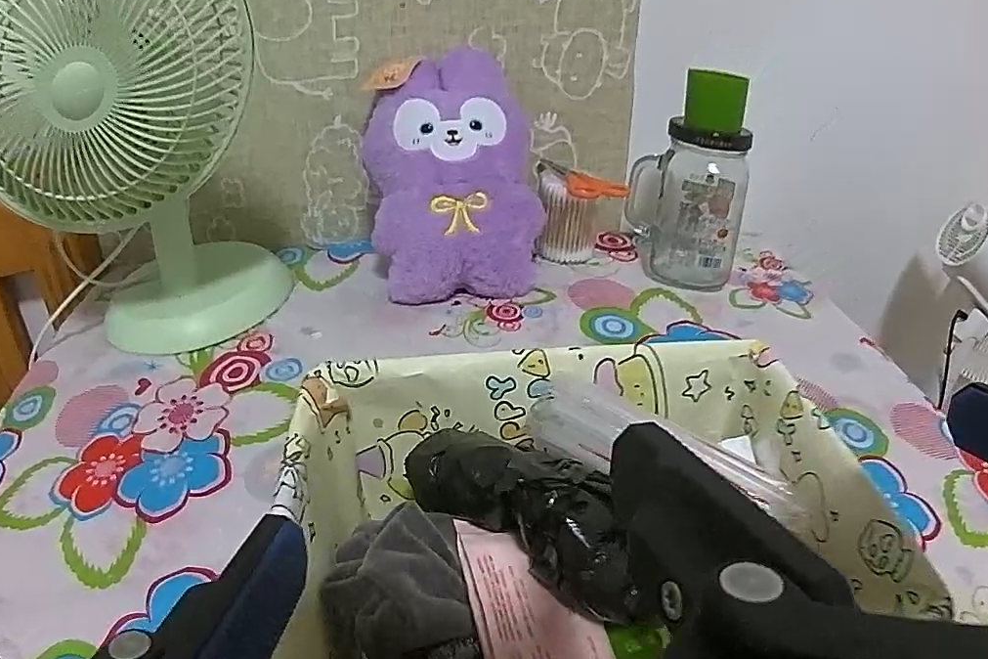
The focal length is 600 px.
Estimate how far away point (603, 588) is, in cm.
16.6
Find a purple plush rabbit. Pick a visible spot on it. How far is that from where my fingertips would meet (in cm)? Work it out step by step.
Where the fingertips would meet: pixel (515, 517), depth ≈ 13.1 cm
Purple plush rabbit: pixel (451, 188), depth ≈ 44.4 cm
Ahead = object depth − fingertip depth = 44.4 − 13.1 = 31.3 cm
Right of the fingertips ≈ -4.9 cm
Down from the fingertips ≈ -16.6 cm
Straight-line distance = √(ahead² + right² + down²) = √(31.3² + (-4.9)² + (-16.6)²) = 35.8 cm
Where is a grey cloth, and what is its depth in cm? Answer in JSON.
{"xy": [394, 585], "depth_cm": 16.7}
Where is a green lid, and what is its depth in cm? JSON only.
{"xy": [717, 102], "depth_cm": 42.8}
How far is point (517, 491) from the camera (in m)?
0.188
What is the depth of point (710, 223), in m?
0.474
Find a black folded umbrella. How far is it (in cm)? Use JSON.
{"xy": [544, 506], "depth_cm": 18.0}
